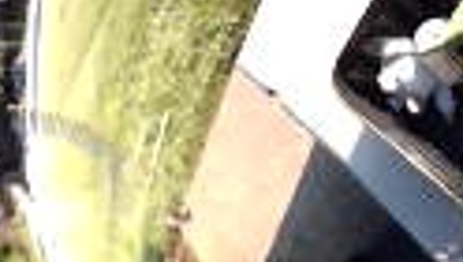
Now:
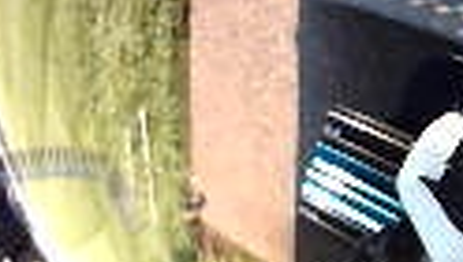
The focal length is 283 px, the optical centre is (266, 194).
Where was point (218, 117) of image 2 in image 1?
[228, 155]
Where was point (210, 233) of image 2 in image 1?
[184, 247]
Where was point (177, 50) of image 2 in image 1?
[215, 81]
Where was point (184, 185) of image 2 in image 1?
[178, 195]
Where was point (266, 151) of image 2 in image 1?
[259, 204]
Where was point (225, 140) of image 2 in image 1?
[227, 177]
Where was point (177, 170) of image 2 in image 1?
[176, 180]
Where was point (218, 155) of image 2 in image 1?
[216, 186]
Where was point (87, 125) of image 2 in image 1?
[114, 97]
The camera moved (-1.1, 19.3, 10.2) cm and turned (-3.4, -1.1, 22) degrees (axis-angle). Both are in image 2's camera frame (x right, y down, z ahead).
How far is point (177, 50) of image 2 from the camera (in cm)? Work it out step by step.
Match in image 1: (215, 81)
Lens distortion: too large to triangulate
Depth ≈ 140.6 cm
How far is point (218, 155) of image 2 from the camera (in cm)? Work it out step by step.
Match in image 1: (216, 186)
Lens distortion: small
With the camera's turn undone = (216, 186) rotated by (3.4, 1.1, -22) degrees = (219, 188)
Parallax in y = 188 - 155 = 33 px
Pixels from centre = 188 - 194 = -6 px
Depth = (focal length × move down - pixels from centre × move ahead) / parallax = (283 × 19.3 - (-6) × 10.2) / 33 = (5461.9 - (-61.2)) / 33 = 5523.1 / 33 = 167.4 cm
